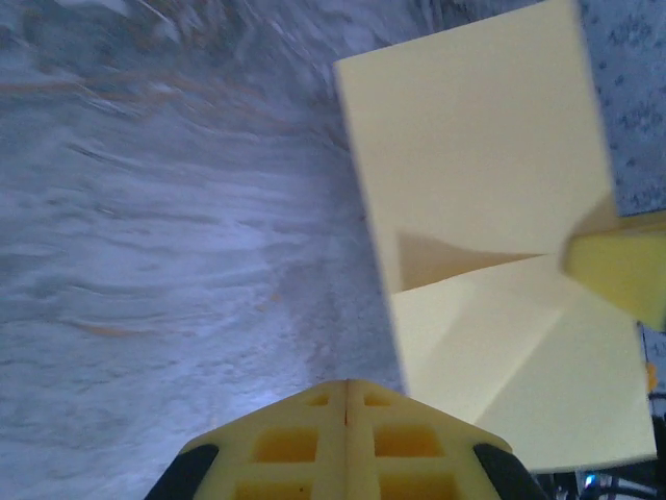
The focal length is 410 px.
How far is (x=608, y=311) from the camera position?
0.159 m

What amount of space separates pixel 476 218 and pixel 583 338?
6.6cm

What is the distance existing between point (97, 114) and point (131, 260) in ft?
0.162

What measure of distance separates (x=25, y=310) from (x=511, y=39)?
0.184m

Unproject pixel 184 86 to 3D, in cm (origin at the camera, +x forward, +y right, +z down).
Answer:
(15.3, -5.8, -6.2)

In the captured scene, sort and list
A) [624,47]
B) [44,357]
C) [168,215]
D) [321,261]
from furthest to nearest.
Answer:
[624,47] → [321,261] → [168,215] → [44,357]

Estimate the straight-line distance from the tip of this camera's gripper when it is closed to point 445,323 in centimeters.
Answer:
8.3

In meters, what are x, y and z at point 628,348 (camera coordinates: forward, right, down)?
(0.160, 0.115, 0.039)

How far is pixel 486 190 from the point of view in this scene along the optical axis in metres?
0.155

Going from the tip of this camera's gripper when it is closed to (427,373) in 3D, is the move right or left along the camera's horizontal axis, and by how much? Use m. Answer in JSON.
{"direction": "right", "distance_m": 0.035}

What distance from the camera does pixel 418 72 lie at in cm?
15.1

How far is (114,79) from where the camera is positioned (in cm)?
13.7

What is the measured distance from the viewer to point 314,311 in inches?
7.46

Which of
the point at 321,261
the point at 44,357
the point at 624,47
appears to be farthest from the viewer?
the point at 624,47

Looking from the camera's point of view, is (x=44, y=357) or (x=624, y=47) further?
(x=624, y=47)

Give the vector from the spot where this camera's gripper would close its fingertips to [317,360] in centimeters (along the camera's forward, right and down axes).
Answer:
(9.6, -1.1, 1.6)

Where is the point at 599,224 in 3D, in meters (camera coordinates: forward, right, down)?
(0.156, 0.101, -0.010)

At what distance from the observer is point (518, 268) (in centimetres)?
15.9

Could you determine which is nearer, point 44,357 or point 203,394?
point 44,357

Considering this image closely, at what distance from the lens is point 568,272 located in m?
0.158

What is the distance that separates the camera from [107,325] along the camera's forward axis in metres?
0.131

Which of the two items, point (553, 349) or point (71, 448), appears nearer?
point (71, 448)

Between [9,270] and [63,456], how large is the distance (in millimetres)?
58

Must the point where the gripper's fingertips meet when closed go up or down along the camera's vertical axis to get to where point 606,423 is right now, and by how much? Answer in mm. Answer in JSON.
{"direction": "down", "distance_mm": 36}

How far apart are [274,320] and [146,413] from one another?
0.193 feet

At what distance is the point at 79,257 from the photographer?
127 millimetres

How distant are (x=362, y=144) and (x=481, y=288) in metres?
0.073
